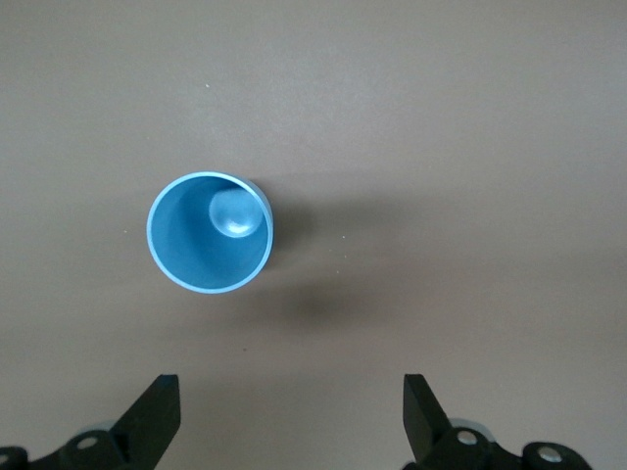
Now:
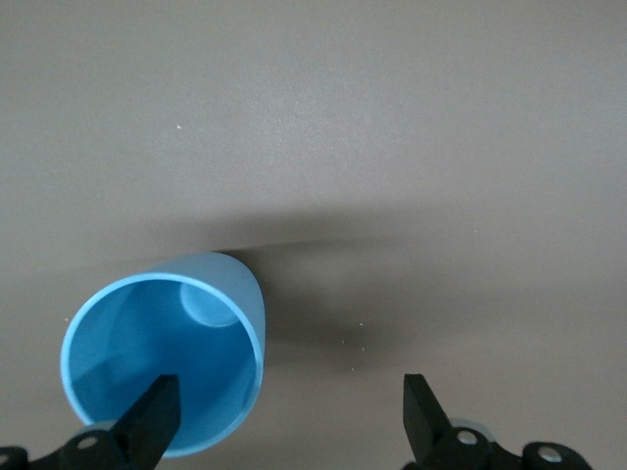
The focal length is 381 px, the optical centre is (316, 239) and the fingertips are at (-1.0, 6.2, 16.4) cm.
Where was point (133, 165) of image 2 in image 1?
[173, 115]
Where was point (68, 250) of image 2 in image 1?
[126, 178]
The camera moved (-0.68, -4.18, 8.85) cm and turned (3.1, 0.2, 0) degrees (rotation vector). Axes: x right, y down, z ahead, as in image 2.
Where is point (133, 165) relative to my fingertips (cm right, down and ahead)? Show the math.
In image 1: (173, 115)
Lens distortion: small
Without the rotation = (173, 115) rotated by (-3.1, -0.2, 0) degrees = (174, 137)
Parallax in x = 174 − 133 = 41 px
Pixels from centre = 174 − 316 = -142 px
Depth = (focal length × move right − pixels from centre × move ahead) ÷ parallax = (381 × (-0.68) − (-142) × 8.85) ÷ 41 = (-259.08 − (-1256.7)) ÷ 41 = 997.62 ÷ 41 = 24.3 cm
Right of the camera = (x − centre x) × depth ÷ focal length = (133 − 316) × 24.3 ÷ 381 = -11.7 cm
Down from the camera = (y − centre y) × depth ÷ focal length = (165 − 239) × 24.3 ÷ 381 = -4.7 cm
Offset = (right, down, depth) − fingertips = (-11.7, -4.7, 24.3) − (-1.0, 6.2, 16.4) = (-10.7, -10.9, 7.9) cm
Would the fingertips close on that exact spot? no
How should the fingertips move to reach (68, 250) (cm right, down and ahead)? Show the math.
In image 1: (126, 178)
Lens distortion: small
Without the rotation = (126, 178) rotated by (-3.1, -0.2, 0) degrees = (126, 199)
Parallax in x = 126 − 68 = 58 px
Pixels from centre = 126 − 316 = -190 px
Depth = (focal length × move right − pixels from centre × move ahead) ÷ parallax = (381 × (-0.68) − (-190) × 8.85) ÷ 58 = (-259.08 − (-1681.5)) ÷ 58 = 1422.42 ÷ 58 = 24.5 cm
Right of the camera ≈ -16.2 cm
Down from the camera ≈ 0.7 cm
Offset = (right, down, depth) − fingertips = (-16.2, 0.7, 24.5) − (-1.0, 6.2, 16.4) = (-15.2, -5.5, 8.1) cm
Would the fingertips close on that exact spot? no
